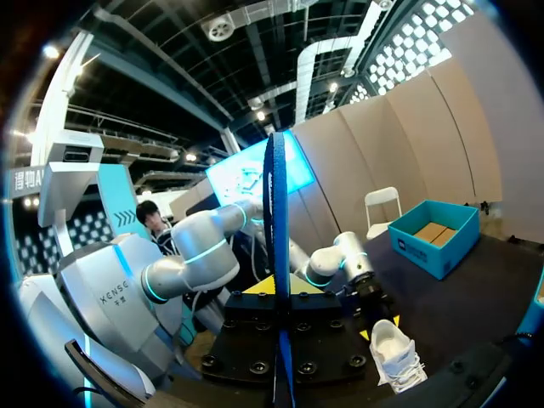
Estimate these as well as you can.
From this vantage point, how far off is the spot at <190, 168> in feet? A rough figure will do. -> About 19 ft
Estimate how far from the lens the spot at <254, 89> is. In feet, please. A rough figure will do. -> About 14 ft
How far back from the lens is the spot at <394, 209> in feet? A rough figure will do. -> About 7 ft
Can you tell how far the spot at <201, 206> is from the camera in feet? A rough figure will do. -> About 8 ft
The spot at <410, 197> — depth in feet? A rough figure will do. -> About 7 ft
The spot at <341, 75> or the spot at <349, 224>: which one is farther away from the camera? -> The spot at <341, 75>
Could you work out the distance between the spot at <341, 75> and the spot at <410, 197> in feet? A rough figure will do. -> About 15 ft
